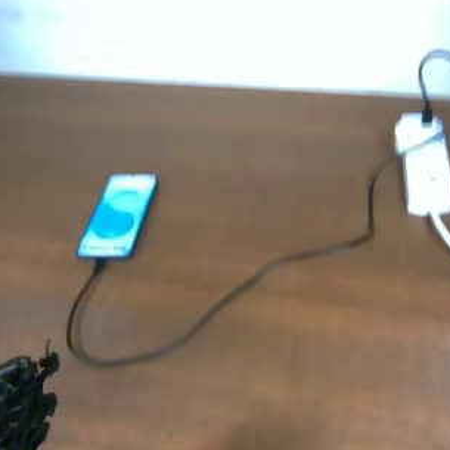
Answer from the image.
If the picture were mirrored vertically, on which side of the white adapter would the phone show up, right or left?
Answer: Left.
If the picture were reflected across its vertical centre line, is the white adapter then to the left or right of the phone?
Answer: Left.
